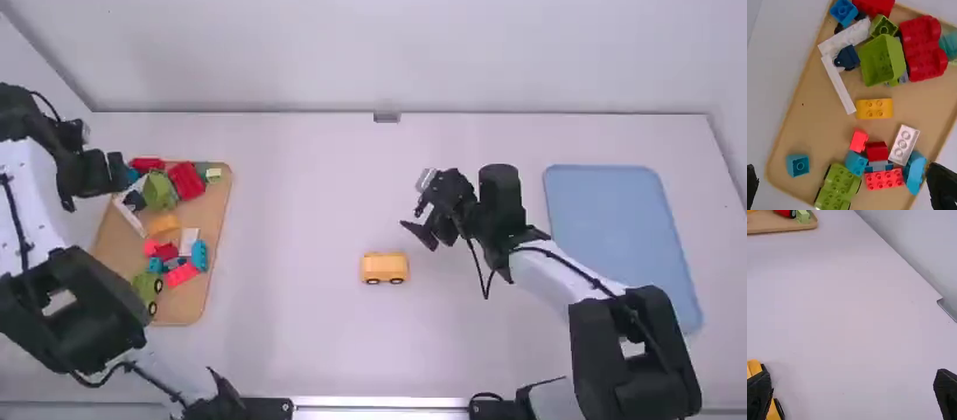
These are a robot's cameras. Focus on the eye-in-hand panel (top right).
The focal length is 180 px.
In order to align with the green tub at (x=882, y=61), should the arm translate left or right? Tell me briefly.
Answer:
My answer: right.
I need to point straight at the green wheeled block at (x=838, y=188). How much left/right, how much up/down? Answer in a sentence.
Answer:
Go 0.5cm left and 18.2cm down.
Along the line the hand is pointing, how far ahead of the fingertips does the white bar at (x=838, y=85) lie? Tell me briefly.
Answer:
Approximately 18.8cm.
Quick check: fingertips to the big red block at (x=922, y=47), along the approach axis, how far? Tell me briefly.
Answer:
20.6cm along the approach axis.
Measure the sideways offset of the yellow block at (x=873, y=108) from the jaws. Tell me briefly.
Answer:
5.2cm right, approximately.
